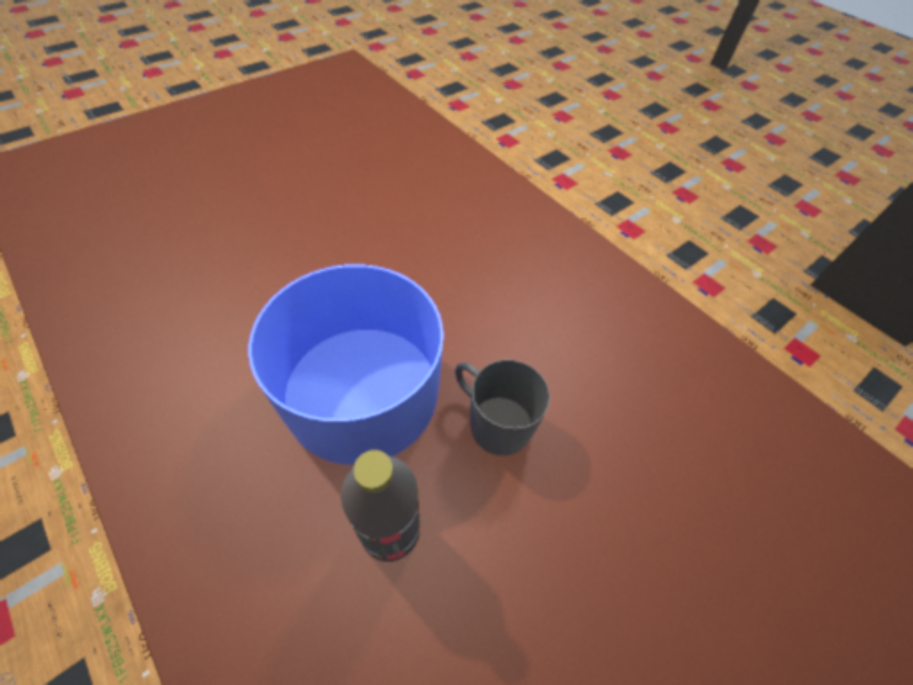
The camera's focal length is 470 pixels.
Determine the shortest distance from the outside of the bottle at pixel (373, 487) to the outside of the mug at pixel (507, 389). 10.6 cm
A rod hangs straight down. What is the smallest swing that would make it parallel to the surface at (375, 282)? 1°
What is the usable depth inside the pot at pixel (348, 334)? 12.7 cm
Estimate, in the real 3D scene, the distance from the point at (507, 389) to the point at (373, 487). 28.7 cm
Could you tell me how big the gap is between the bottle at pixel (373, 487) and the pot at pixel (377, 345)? 4.3 cm
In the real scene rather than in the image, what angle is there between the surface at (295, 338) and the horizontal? 88°
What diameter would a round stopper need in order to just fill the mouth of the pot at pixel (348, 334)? 20.4 cm
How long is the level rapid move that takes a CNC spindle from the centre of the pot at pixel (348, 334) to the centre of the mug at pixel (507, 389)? 18.9 cm
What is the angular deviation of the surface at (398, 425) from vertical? 2°
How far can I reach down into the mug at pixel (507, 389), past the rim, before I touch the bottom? 8.8 cm
